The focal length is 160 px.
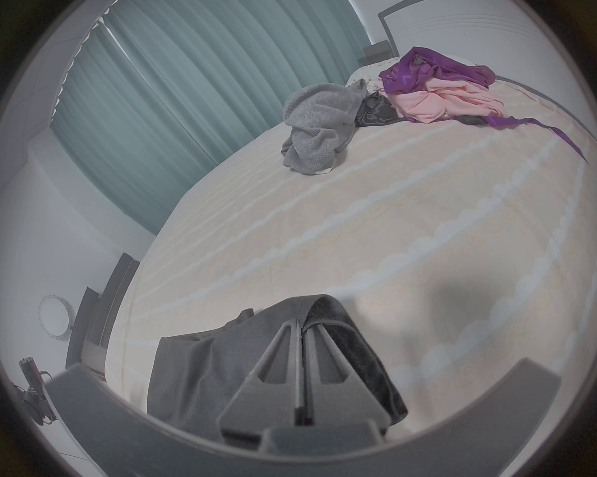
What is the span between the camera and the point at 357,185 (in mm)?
191

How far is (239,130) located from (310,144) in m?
1.33

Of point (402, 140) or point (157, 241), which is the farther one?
point (157, 241)

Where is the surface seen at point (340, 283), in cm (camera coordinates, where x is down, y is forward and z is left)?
(3.8, 13.1, -3.5)

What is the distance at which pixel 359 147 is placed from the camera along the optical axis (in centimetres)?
24.7

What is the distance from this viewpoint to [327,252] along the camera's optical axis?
0.16m

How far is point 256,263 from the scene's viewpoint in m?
0.20

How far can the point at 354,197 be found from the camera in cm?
18.0

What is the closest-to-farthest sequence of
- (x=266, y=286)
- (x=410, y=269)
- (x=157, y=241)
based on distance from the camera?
(x=410, y=269), (x=266, y=286), (x=157, y=241)

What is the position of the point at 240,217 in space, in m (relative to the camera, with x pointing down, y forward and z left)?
(-0.041, 0.298, 0.111)

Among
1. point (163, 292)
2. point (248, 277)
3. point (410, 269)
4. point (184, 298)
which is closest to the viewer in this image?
point (410, 269)

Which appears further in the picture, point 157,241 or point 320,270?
point 157,241

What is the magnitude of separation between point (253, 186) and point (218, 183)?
371 mm

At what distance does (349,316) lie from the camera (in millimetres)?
109

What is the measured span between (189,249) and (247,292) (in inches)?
10.73

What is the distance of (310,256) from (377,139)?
24.1 centimetres

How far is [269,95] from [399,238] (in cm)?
145.2

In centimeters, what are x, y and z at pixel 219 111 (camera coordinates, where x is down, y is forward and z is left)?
(-103.9, 102.6, 64.2)

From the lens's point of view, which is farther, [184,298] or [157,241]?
[157,241]

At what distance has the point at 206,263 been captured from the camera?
26.5cm

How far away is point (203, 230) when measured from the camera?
37.0cm

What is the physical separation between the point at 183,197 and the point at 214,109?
2.547ft

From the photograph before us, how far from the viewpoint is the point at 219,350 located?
11.6 centimetres
